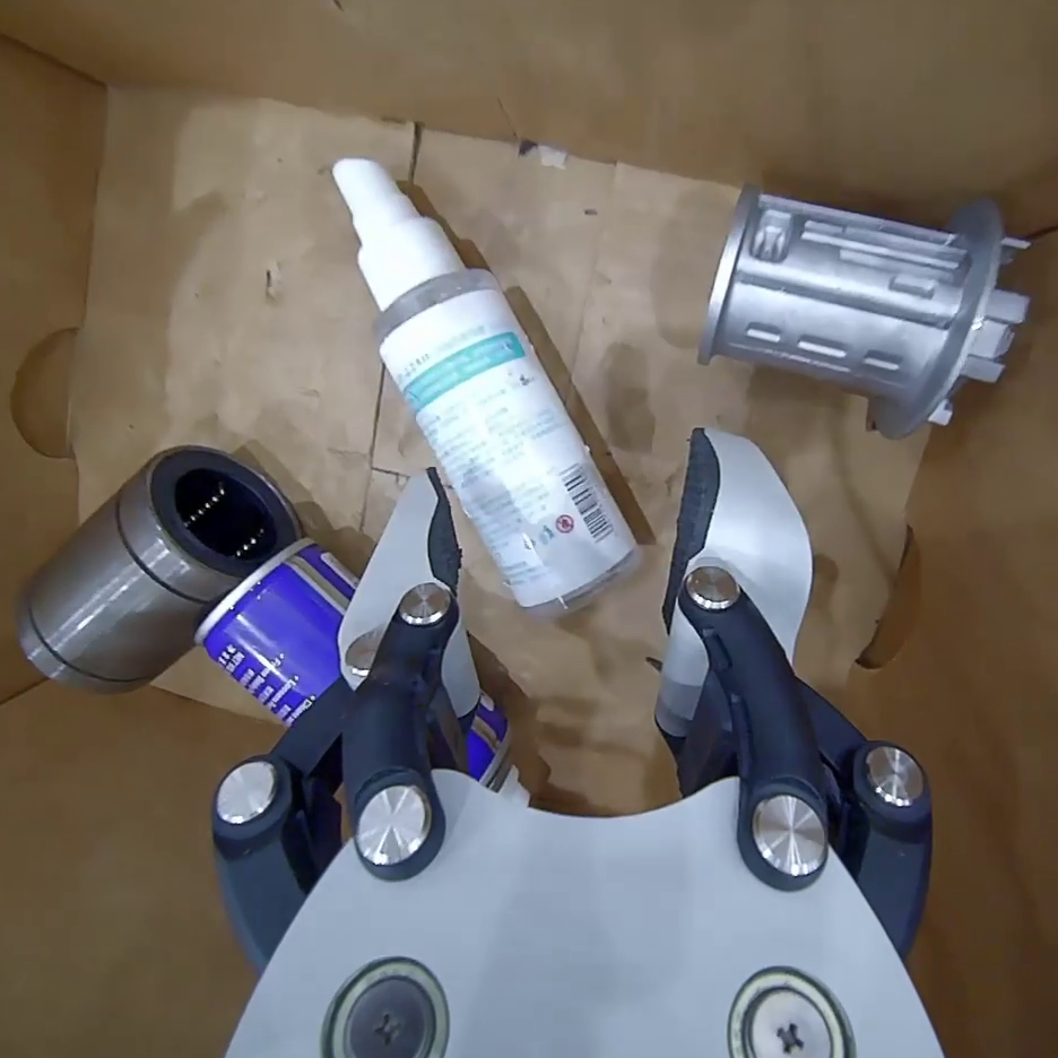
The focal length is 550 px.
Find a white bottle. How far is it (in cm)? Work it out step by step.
Pixel: (482, 387)
Edges: (350, 159), (590, 595)
Span in the image = √((590 - 350)² + (595 - 159)²) = 498 px
True span ≈ 13.8 cm
Distance from the camera = focal length × true span / span in the image = 550 × 13.8 / 498 = 15.2 cm
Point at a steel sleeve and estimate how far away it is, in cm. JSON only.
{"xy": [133, 571], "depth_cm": 14.7}
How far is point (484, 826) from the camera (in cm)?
6.1
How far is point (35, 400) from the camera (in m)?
0.181
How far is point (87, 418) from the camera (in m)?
0.195
